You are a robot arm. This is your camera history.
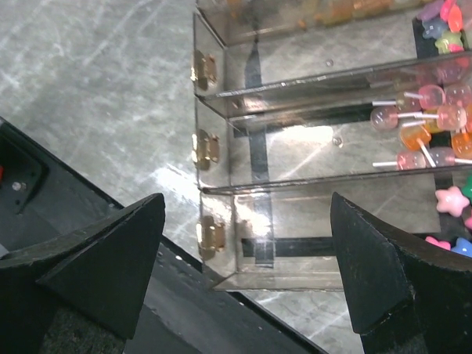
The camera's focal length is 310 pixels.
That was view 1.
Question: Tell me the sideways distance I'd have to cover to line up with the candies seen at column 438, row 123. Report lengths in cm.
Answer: right 15.4

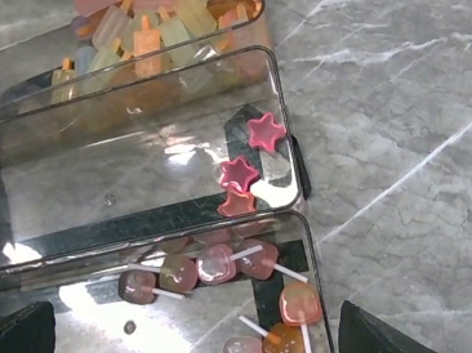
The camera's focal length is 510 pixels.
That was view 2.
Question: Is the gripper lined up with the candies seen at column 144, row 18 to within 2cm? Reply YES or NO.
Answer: NO.

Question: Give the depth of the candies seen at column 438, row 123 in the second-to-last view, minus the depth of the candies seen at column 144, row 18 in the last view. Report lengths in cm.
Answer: -4.4

